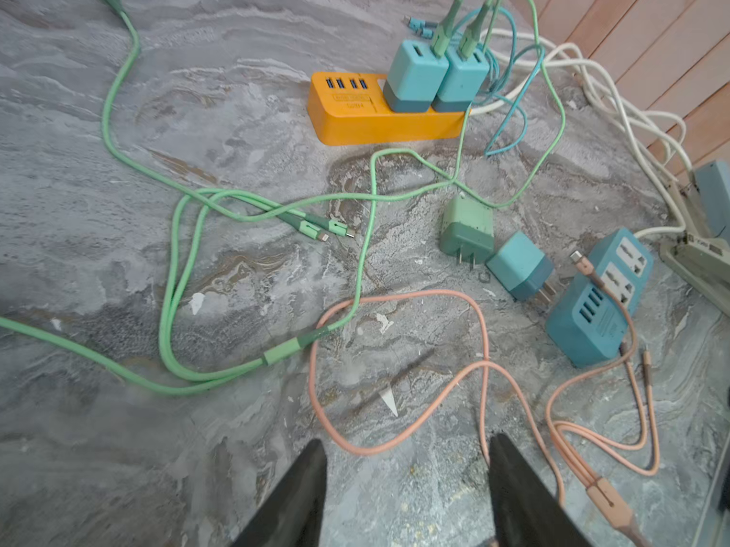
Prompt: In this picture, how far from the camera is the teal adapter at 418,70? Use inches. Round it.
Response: 10 in

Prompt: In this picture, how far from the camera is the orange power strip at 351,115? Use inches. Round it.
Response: 10 in

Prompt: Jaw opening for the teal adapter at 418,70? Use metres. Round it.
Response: 0.04 m

